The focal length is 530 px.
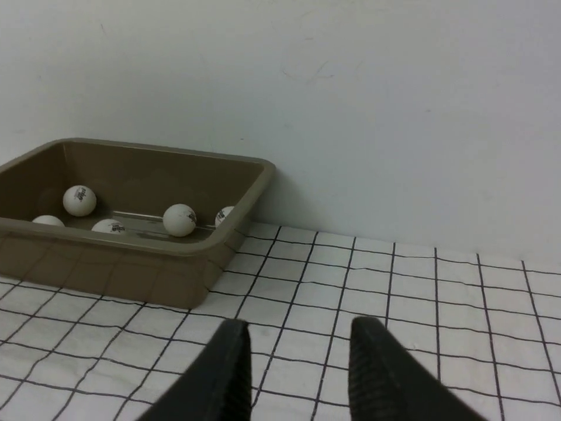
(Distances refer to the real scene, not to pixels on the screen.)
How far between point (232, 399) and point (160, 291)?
0.439 metres

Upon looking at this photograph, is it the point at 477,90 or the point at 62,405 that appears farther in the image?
the point at 477,90

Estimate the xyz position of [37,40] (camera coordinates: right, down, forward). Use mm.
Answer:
(-293, -205, 649)

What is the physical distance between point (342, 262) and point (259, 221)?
135 mm

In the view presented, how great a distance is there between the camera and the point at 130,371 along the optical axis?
0.447 metres

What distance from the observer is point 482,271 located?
1.930ft

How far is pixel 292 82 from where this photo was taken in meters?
0.588

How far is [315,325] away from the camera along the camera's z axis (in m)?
0.503

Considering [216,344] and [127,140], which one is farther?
[127,140]

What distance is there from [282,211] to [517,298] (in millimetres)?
285

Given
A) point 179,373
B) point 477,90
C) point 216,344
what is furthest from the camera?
point 477,90

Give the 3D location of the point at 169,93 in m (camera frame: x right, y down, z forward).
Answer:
(-0.131, -0.139, 0.634)

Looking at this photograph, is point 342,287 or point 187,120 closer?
point 342,287

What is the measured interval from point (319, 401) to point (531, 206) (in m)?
0.331

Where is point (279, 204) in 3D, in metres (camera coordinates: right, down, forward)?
(-0.001, -0.007, 0.664)

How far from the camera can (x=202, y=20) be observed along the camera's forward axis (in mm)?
587

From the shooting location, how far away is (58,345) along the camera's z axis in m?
0.473

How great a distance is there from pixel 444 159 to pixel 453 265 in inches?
4.75

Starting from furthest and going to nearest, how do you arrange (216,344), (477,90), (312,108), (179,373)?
1. (312,108)
2. (477,90)
3. (179,373)
4. (216,344)

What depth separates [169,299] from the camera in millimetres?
518

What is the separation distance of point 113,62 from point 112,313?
0.304m

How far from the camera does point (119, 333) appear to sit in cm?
48.8

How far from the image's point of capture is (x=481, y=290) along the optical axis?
0.556 meters
